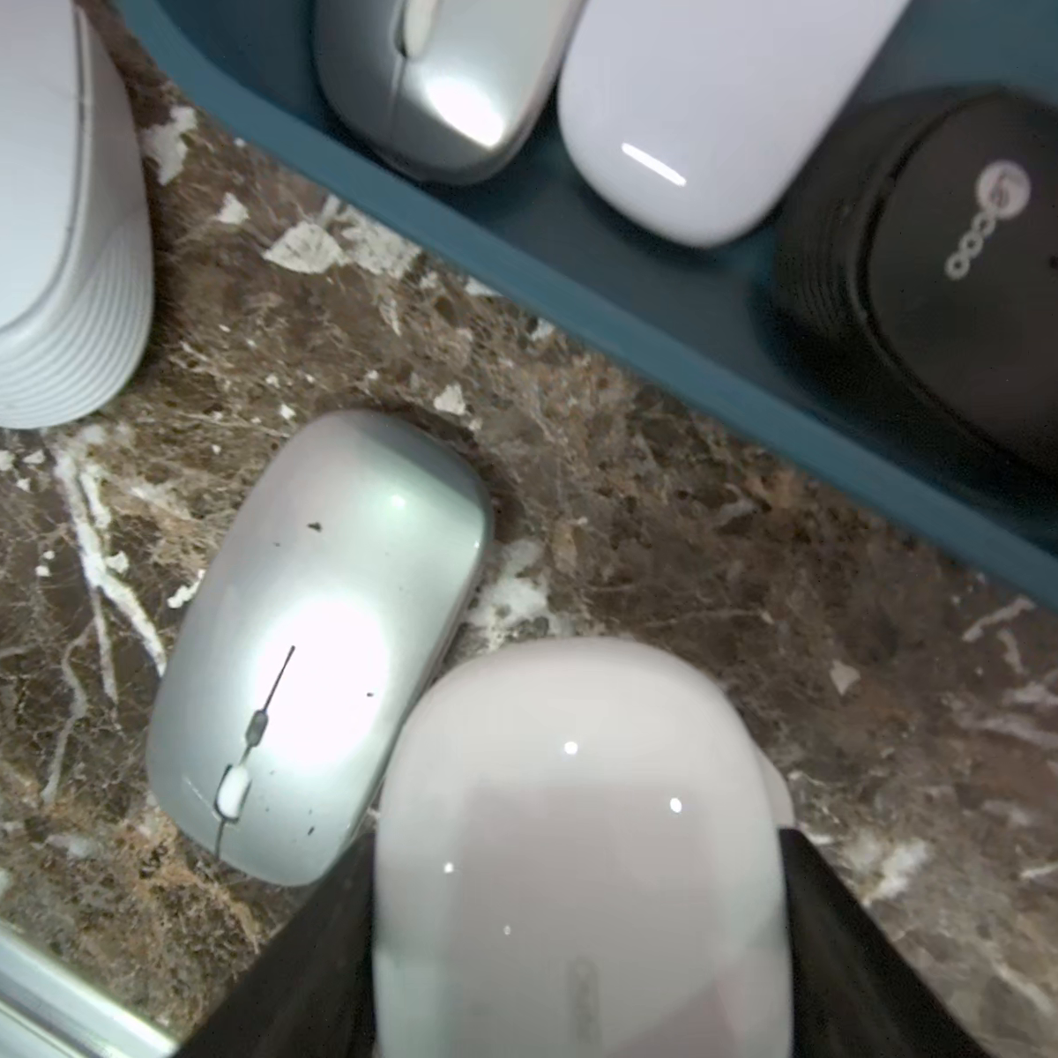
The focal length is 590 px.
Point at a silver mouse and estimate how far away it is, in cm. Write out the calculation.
Pixel: (338, 585)
Edge pixels: (208, 847), (415, 429)
Apparent size = sqrt((415 - 208)**2 + (847 - 429)**2) = 466 px
Real size ~ 10.6 cm
Distance from the camera = focal length * real size / apparent size = 590 * 10.6 / 466 = 13.4 cm
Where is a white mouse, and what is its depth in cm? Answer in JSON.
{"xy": [3, 192], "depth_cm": 12.8}
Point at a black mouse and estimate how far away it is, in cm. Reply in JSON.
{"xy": [990, 255], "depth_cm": 10.5}
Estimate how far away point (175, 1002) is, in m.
0.17
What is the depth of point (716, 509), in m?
0.15
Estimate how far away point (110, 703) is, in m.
0.16
